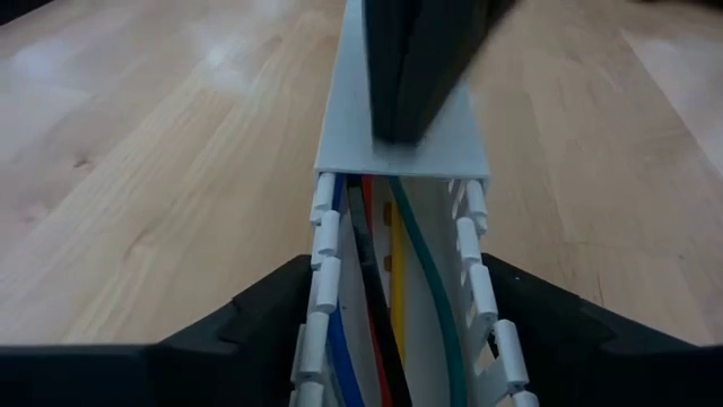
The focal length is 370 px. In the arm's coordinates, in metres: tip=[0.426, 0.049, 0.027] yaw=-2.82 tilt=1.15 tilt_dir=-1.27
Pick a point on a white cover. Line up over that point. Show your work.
White cover: at (402, 158)
Where the gripper would land: (392, 303)
Error right in the image ≈ -0.001 m
Error up in the image ≈ 0.014 m
Image right, in the arm's axes = (cos(yaw), sin(yaw)) = (cos(-2.82), sin(-2.82)) = (-0.949, -0.316)
Image up, in the arm's axes = (-sin(yaw), cos(yaw)) = (0.316, -0.949)
Move = error right * image right + error up * image up = -0.001 * (-0.949, -0.316) + 0.014 * (0.316, -0.949) = (0.005, -0.013) m
Target = tip + move = (0.426, 0.049) + (0.005, -0.013) = (0.431, 0.036) m
Distance to move = sqrt(0.005^2 + (-0.013)^2) = 0.014 m
Lined up before moving (within 0.02 m)? 0.014 < 0.02, so yes
